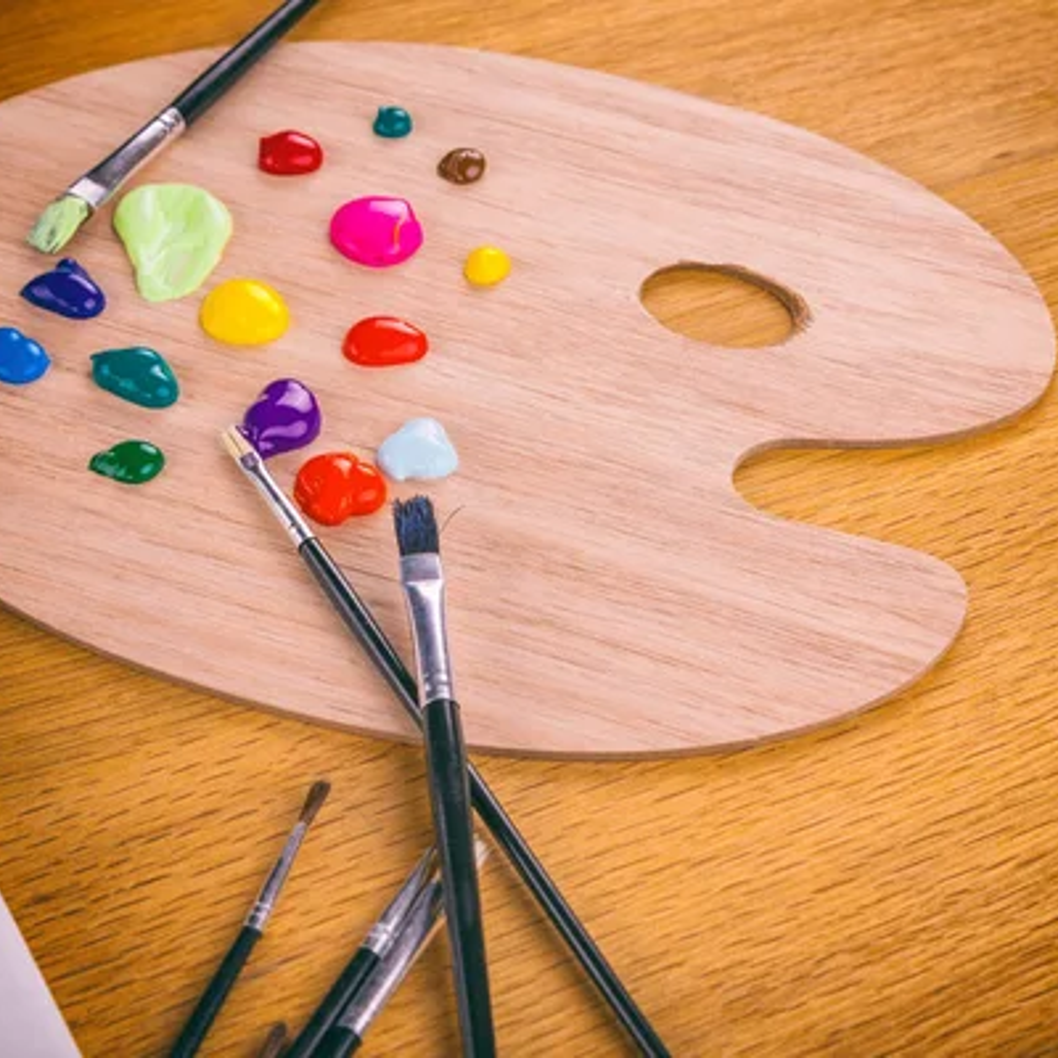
What's the distance from my viewpoint to the wooden artist palette, in centimetres? Just the number.
61.1
Depth estimate for the metal ferrule at 395,961, please. [centimetres] Just the number.
49.6
Could you estimate how far the light green paint blob at 173,236 is from the camera, in centimetres? Just the number.
64.1
Judge whether the surface at 488,440 lies more than 40 centimetres away from the camera. (yes/no)
Yes
Tell me the distance from the camera to the surface at 517,490. [centimetres] Just the number.
58.1
What is the distance between the camera and the surface at 763,659, in centimetres? Just the number.
55.1
what depth is the surface at 1009,728 at
[centimetres] Just the number.
54.8
Quick check: how far is the wooden artist palette at 503,371 from the light green paint blob at 173,236, in centimetres? Just the number.
9.8
